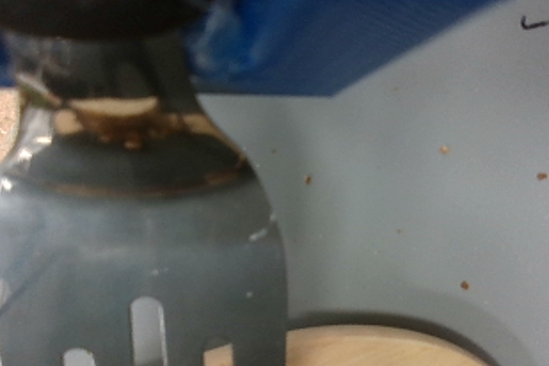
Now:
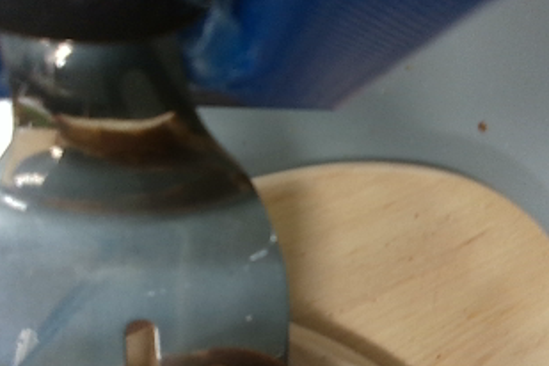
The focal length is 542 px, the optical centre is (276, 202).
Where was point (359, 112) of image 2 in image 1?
[353, 271]
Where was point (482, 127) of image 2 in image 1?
[464, 286]
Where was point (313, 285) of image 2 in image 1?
out of view
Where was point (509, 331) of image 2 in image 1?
out of view
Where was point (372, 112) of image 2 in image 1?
[364, 271]
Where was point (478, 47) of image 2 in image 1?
[464, 216]
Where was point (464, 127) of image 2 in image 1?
[448, 285]
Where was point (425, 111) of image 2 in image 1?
[413, 270]
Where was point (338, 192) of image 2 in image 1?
[330, 360]
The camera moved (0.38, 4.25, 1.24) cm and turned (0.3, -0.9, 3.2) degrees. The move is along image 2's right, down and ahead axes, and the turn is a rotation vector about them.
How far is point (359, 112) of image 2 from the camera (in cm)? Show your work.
Match in image 1: (353, 271)
Lens distortion: small
With the camera's turn undone = (353, 271) rotated by (-0.3, 0.9, -3.2) degrees = (366, 269)
Shift in y = 269 - 112 = 157 px
Pixels from centre = 269 - 202 = 67 px
Depth = (focal length * move down - pixels from centre * move ahead) / shift = (542 * 4.25 - 67 * 1.24) / 157 = (2303.5 - 83.08) / 157 = 2220.42 / 157 = 14.1 cm
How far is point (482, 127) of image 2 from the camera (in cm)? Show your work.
Match in image 1: (464, 286)
Lens distortion: small
With the camera's turn undone = (464, 286) rotated by (-0.3, 0.9, -3.2) degrees = (478, 278)
Shift in y = 278 - 127 = 151 px
Pixels from centre = 278 - 202 = 76 px
Depth = (focal length * move down - pixels from centre * move ahead) / shift = (542 * 4.25 - 76 * 1.24) / 151 = (2303.5 - 94.24) / 151 = 2209.26 / 151 = 14.6 cm
